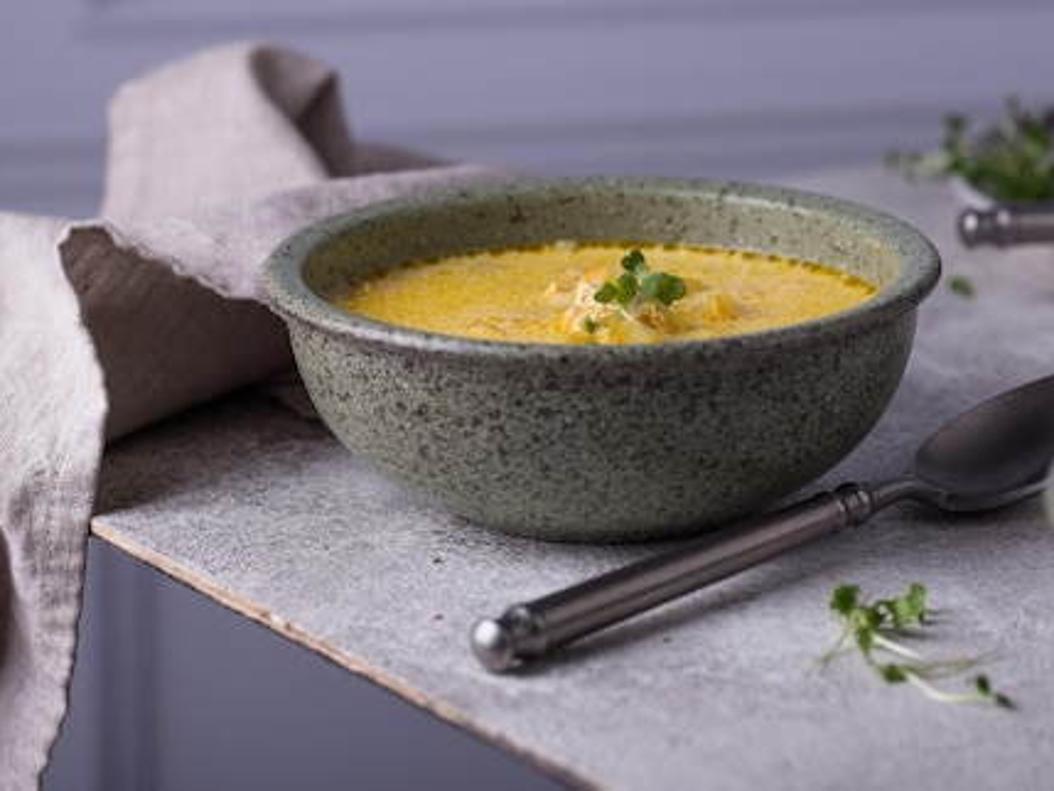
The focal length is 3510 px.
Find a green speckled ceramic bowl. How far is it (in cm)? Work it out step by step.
Position in the image: (593, 394)
Edges: (303, 364), (907, 354)
Size in pixels = sqrt((907 - 303)^2 + (364 - 354)^2) = 604 px
True size ≈ 13.3 cm
Distance from the camera = focal length * true size / size in pixels = 3510 * 13.3 / 604 = 77.3 cm
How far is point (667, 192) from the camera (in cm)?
89.5
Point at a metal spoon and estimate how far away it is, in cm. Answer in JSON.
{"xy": [937, 477], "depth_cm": 81.3}
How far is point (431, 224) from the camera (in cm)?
88.1
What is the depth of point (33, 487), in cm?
82.0
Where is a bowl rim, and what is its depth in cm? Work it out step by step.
Position in the image: (433, 342)
Edges: (261, 283), (939, 264)
Size in pixels = sqrt((939 - 261)^2 + (283 - 264)^2) = 678 px
True size ≈ 15.5 cm
Distance from the camera = focal length * true size / size in pixels = 3510 * 15.5 / 678 = 80.2 cm
